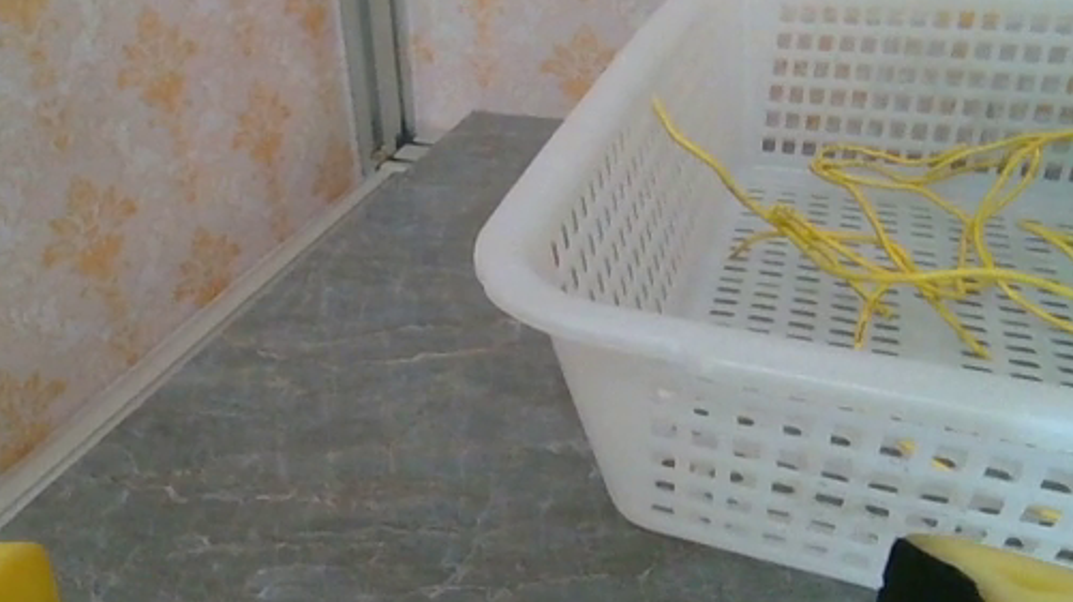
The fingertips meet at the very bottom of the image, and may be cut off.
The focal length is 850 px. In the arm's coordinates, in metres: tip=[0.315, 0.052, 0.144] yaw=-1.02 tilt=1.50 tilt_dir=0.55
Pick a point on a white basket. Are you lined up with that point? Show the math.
White basket: at (752, 435)
Where the gripper would land if it went straight down: below the image
Gap right in the image: about 0.067 m
Gap up in the image: about 0.089 m
Image right, in the arm's axes = (cos(yaw), sin(yaw)) = (cos(-1.02), sin(-1.02)) = (0.523, -0.852)
Image up, in the arm's axes = (-sin(yaw), cos(yaw)) = (0.852, 0.523)
Move = gap right * image right + gap up * image up = 0.067 * (0.523, -0.852) + 0.089 * (0.852, 0.523) = (0.111, -0.011) m
Goal = tip + move = (0.315, 0.052) + (0.111, -0.011) = (0.426, 0.041) m
Length of the move = sqrt(0.111^2 + (-0.011)^2) = 0.112 m
Lined up (within 0.02 m)? 0.112 >= 0.02, so no
